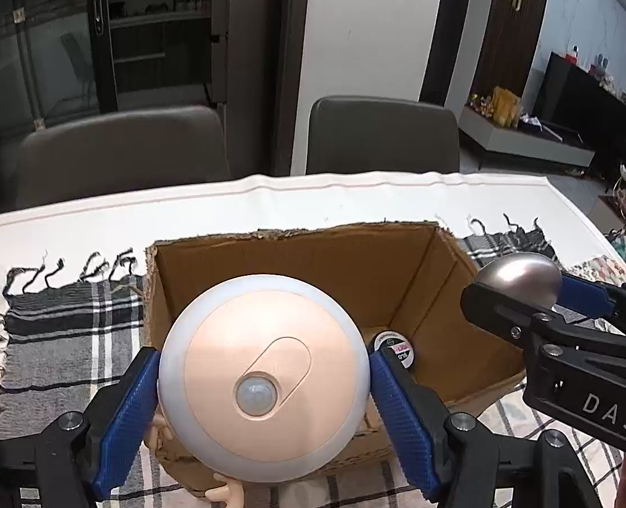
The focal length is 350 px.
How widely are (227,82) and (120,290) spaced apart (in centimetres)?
132.4

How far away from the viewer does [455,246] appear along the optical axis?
0.268 m

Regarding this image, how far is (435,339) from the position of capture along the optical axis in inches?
11.84

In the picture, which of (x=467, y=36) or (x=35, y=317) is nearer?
(x=35, y=317)

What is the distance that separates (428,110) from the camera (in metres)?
0.681

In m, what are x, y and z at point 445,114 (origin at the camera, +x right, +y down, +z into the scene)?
(0.303, -0.308, 0.696)

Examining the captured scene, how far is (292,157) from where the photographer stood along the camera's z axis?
150.7 centimetres

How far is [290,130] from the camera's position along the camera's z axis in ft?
4.608

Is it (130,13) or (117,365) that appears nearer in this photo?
(117,365)

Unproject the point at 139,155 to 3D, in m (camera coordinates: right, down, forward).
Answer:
(-0.273, -0.162, 0.490)

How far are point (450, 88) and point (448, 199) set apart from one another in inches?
101.83

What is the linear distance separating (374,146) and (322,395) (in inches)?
24.57

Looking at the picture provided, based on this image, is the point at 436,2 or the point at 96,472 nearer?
the point at 96,472

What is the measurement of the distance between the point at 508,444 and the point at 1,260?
567mm

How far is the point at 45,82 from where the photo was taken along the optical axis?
0.948 m

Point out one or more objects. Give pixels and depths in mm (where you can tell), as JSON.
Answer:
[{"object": "box", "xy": [315, 274]}, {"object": "lamp", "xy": [263, 390], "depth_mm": 97}, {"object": "small tin", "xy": [396, 344]}]

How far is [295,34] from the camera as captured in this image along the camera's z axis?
1107 millimetres

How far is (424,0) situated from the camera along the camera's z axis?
1121mm
